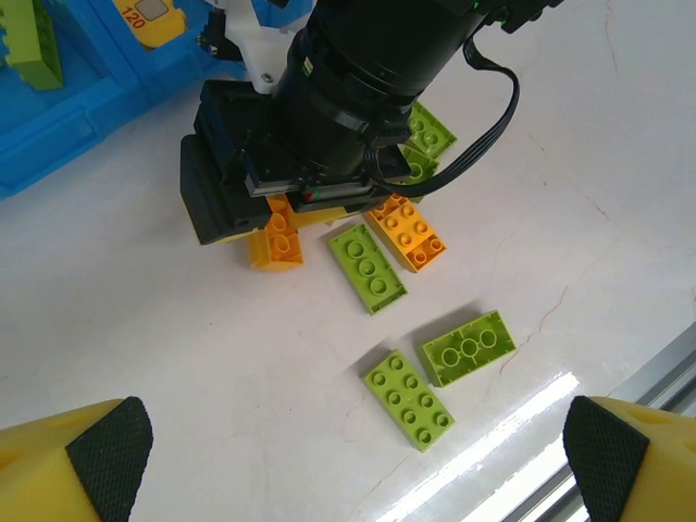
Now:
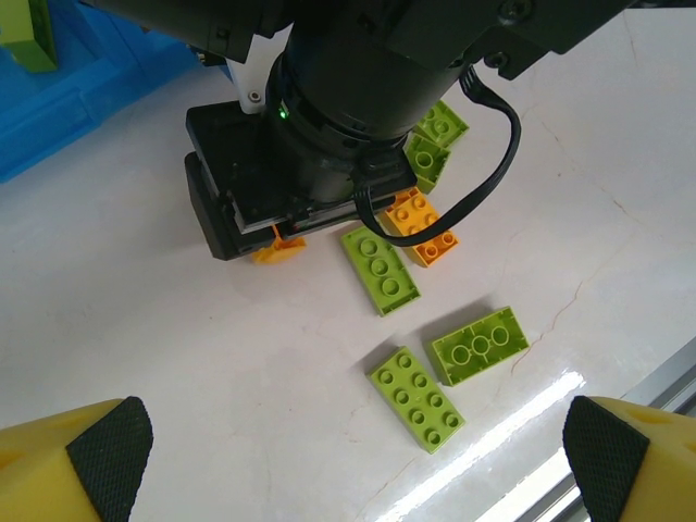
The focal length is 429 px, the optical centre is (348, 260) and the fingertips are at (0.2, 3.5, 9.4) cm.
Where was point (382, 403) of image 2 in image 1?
[376, 404]
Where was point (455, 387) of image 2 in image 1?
[445, 388]
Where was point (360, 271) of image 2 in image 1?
[348, 272]
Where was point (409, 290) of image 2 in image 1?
[396, 288]
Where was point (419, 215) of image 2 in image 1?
[408, 223]
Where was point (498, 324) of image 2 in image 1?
[486, 327]
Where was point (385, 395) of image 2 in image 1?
[378, 396]
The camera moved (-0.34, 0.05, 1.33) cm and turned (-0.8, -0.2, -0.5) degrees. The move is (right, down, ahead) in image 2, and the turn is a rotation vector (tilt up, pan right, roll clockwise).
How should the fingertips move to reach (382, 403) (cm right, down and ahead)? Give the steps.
Match in image 1: (376, 404)
Lens distortion: small
With the camera's turn undone = (376, 404) rotated by (0.8, 0.2, 0.5) degrees = (376, 398)
Parallax in x = 376 - 382 = -6 px, too small to triangulate
Depth ≈ 29.3 cm
Right of the camera = (x - centre x) · depth / focal length = (382 - 348) · 29.3 / 429 = 2.3 cm
Down from the camera = (y - centre y) · depth / focal length = (403 - 260) · 29.3 / 429 = 9.8 cm
Offset = (right, down, depth) - fingertips = (2.3, 9.8, 29.3) - (0.2, 3.5, 9.4) = (2.1, 6.3, 19.9) cm
Between the fingers? no
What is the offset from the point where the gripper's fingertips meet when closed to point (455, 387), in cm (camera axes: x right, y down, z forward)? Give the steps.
Match in image 1: (445, 388)
Lens distortion: small, but the parallax is too slight for a reliable depth
Depth ≈ 30.2 cm
Right of the camera = (x - centre x) · depth / focal length = (455 - 348) · 30.2 / 429 = 7.5 cm
Down from the camera = (y - centre y) · depth / focal length = (387 - 260) · 30.2 / 429 = 8.9 cm
Offset = (right, down, depth) - fingertips = (7.5, 8.9, 30.2) - (0.2, 3.5, 9.4) = (7.3, 5.4, 20.8) cm
Between the fingers? no
